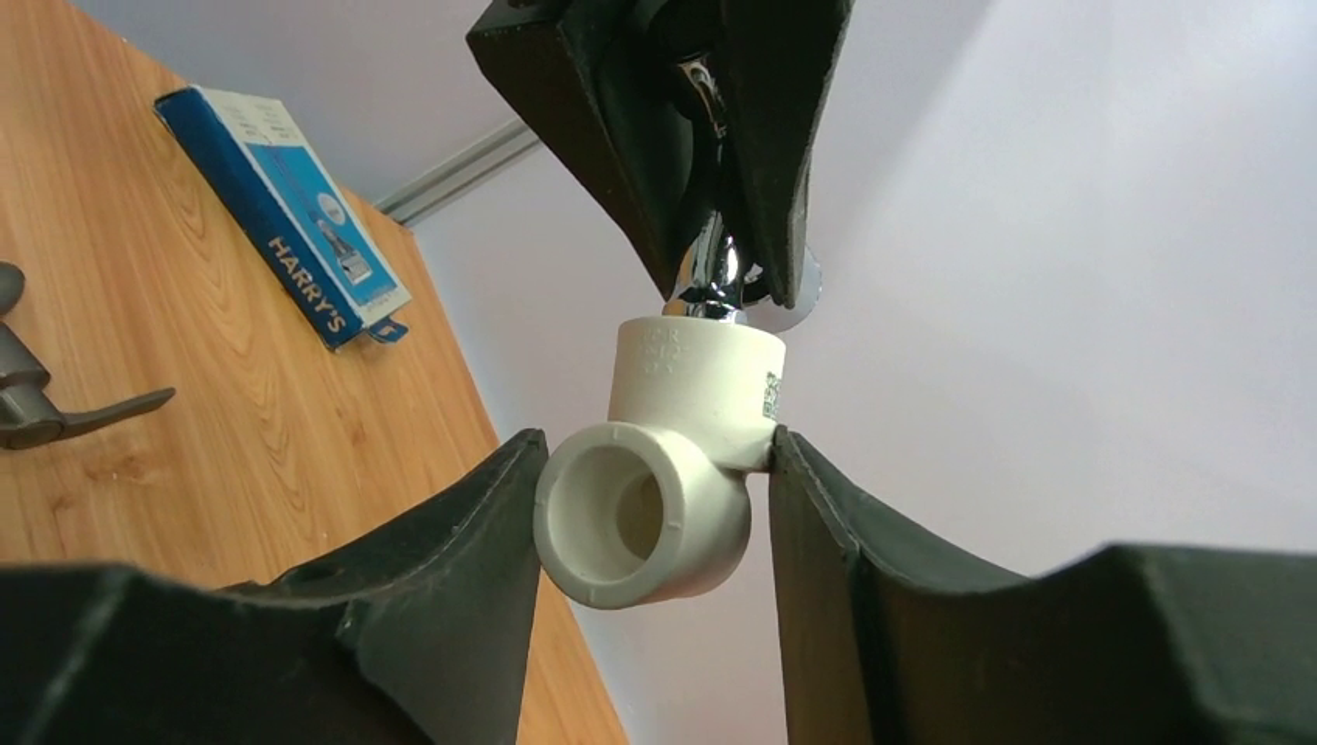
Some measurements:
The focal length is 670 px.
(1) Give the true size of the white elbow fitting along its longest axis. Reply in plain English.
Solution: At full length, the white elbow fitting measures close to 5.5 centimetres.
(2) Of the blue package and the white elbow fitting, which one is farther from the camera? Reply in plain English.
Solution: Ranking the white elbow fitting and the blue package by depth, the farther comes out as the blue package.
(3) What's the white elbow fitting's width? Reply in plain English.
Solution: The true width of the white elbow fitting is 3.5 centimetres.
